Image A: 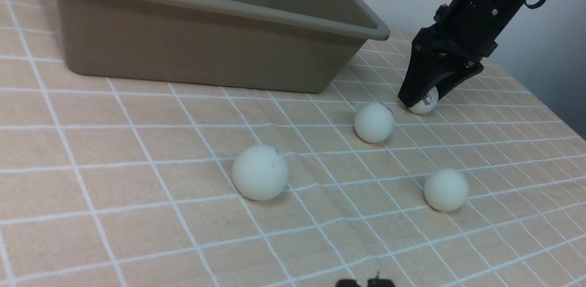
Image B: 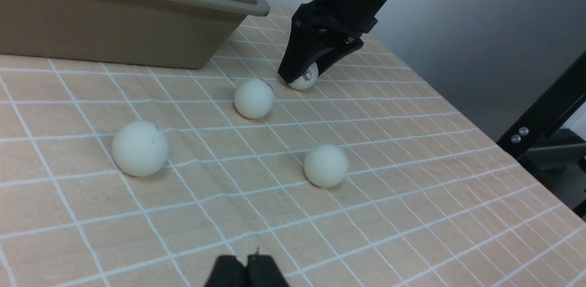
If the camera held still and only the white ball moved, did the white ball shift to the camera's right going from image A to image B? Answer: no
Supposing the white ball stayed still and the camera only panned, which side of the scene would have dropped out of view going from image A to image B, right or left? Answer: left
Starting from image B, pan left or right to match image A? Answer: left
